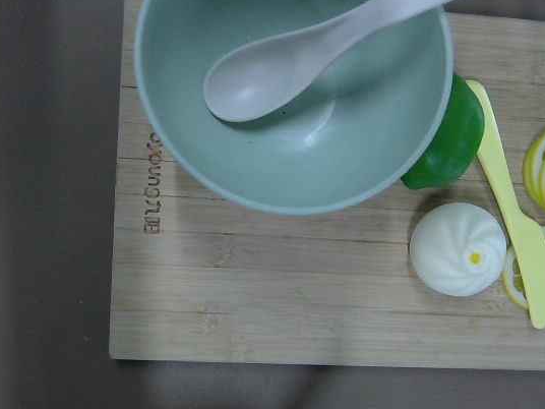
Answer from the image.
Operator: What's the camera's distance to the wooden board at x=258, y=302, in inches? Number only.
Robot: 12
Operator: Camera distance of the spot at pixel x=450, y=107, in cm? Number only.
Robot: 26
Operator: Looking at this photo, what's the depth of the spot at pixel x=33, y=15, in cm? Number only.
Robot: 30
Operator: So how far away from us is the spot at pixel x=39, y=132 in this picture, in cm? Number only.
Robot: 31
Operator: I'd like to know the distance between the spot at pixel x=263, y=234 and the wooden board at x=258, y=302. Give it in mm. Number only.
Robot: 45
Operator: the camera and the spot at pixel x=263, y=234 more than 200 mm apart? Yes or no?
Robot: Yes
